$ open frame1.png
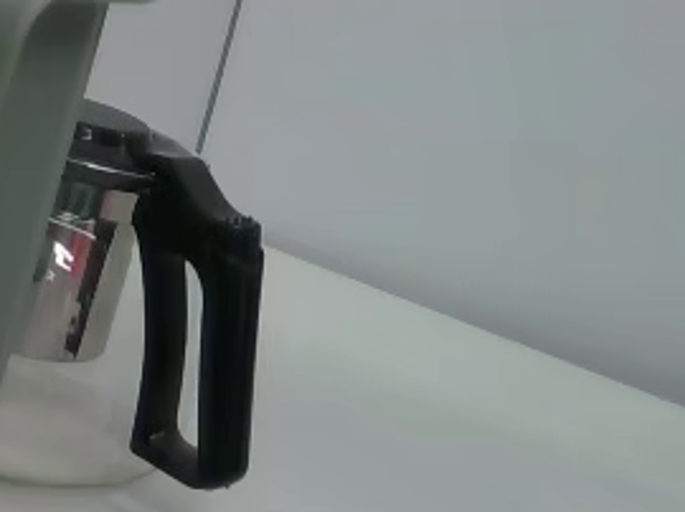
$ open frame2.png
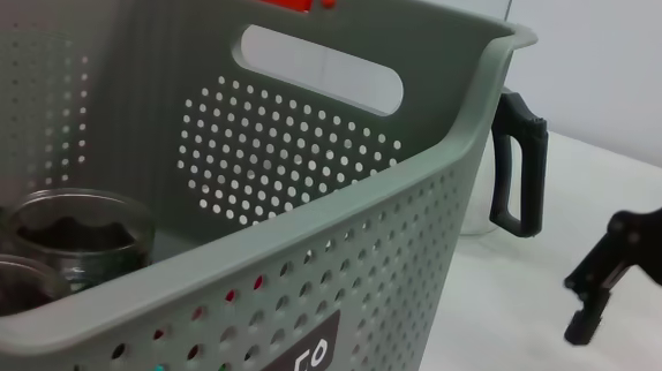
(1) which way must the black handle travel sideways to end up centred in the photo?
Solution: left
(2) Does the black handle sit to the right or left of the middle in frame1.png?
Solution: left
